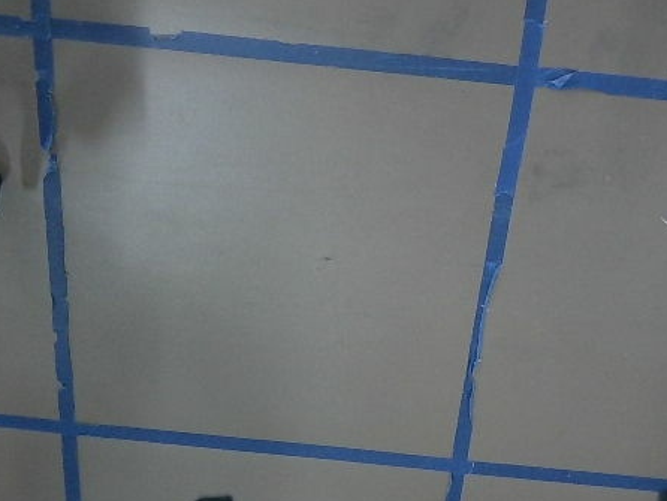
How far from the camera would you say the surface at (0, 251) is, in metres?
0.404 m
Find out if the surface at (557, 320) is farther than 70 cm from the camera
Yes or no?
no
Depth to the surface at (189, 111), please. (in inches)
14.4 in
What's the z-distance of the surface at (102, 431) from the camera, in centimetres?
44.1 cm
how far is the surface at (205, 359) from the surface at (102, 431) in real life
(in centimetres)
8.6 cm
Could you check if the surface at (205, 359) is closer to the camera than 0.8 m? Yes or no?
yes
